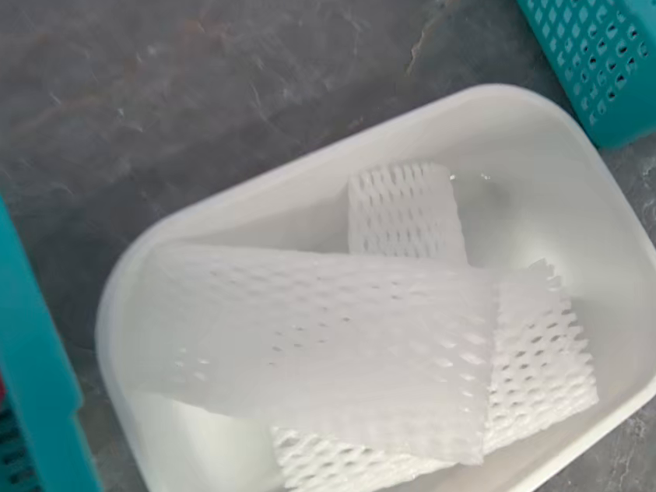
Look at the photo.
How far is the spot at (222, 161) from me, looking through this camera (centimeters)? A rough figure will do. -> ~31 centimeters
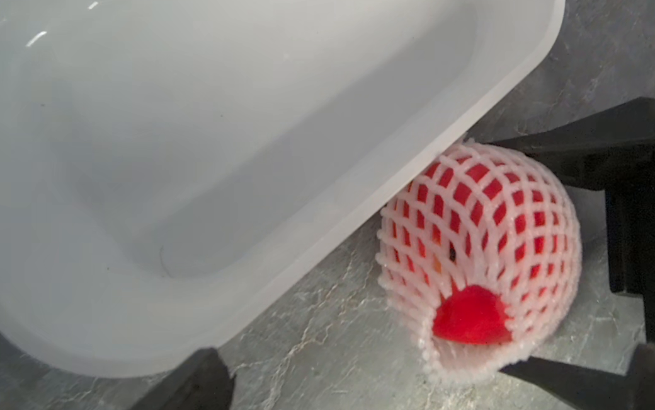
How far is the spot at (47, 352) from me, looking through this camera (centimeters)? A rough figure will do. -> ~16 centimeters
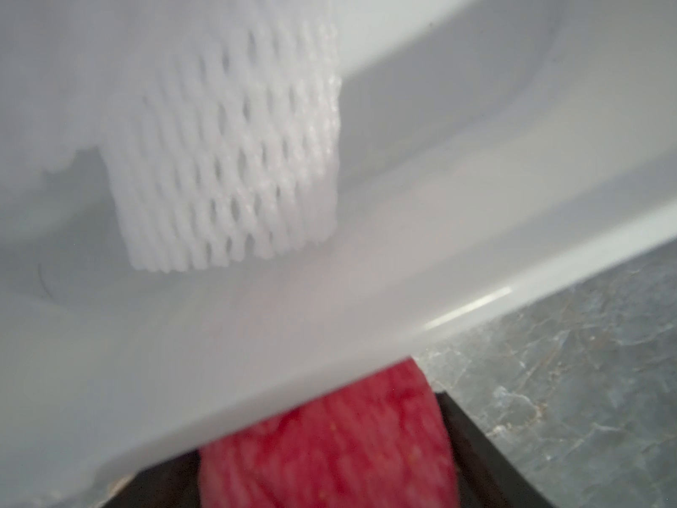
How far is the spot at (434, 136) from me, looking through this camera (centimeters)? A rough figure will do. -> ~10 centimeters
